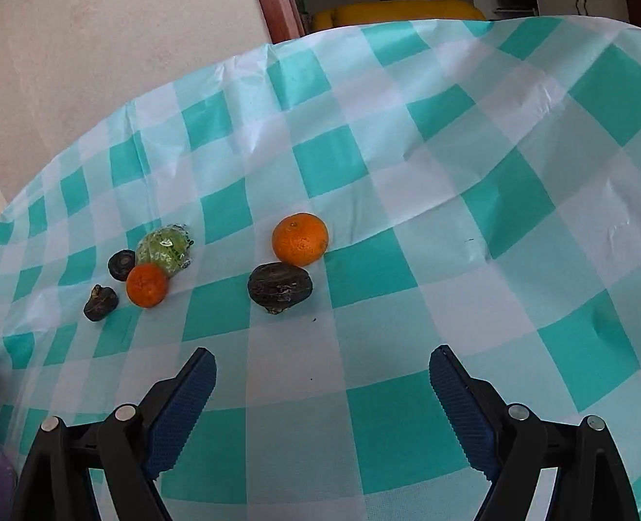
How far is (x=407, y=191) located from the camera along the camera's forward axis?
226 millimetres

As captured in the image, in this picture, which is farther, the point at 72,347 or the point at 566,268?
the point at 72,347

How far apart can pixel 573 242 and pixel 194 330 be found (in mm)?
261

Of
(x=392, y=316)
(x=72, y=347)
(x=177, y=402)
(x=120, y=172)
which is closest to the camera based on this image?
(x=177, y=402)

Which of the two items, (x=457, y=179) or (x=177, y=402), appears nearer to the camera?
(x=177, y=402)

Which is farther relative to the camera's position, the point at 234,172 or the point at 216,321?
the point at 234,172

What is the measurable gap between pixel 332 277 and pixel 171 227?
0.567 ft

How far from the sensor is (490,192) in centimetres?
18.2

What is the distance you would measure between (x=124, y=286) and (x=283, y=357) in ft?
0.733

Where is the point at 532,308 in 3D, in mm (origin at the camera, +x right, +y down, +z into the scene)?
(129, 28, 148)

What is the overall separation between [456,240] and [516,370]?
99mm

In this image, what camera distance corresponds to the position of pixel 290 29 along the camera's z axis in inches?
19.76

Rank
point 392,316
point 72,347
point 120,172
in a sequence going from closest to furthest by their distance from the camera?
1. point 392,316
2. point 72,347
3. point 120,172

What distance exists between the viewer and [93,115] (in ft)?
1.923

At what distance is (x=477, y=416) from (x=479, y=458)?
0.50 inches

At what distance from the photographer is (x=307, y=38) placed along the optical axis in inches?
10.25

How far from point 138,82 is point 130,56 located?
0.264ft

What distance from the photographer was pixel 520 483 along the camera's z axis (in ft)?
0.129

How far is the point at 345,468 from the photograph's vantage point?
0.379 ft

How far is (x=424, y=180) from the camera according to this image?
221 millimetres

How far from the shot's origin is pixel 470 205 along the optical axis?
0.631ft

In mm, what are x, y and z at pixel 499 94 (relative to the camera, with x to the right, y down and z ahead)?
(132, -126, 169)

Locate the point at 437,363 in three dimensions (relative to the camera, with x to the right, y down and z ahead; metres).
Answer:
(0.043, 0.037, 0.100)
